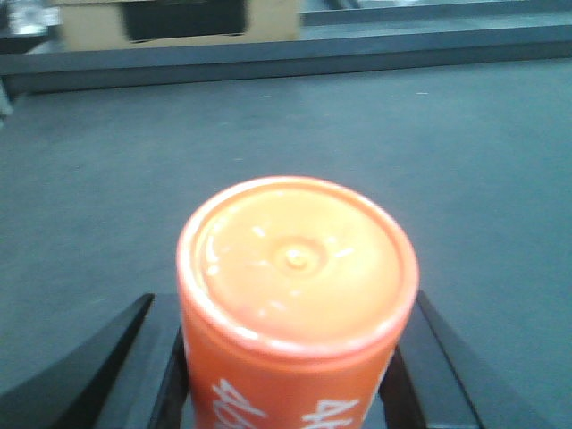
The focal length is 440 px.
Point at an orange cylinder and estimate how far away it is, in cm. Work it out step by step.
Pixel: (298, 294)
Edges: (180, 302), (414, 302)
Size in the image = 414 − 180 = 234 px
Physical size ≈ 4.5 cm
Distance = focal length × physical size ÷ size in the image = 440 × 4.5 ÷ 234 = 8.5 cm
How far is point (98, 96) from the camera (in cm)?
89.3
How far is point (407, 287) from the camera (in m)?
0.088
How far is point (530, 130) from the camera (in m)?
0.785
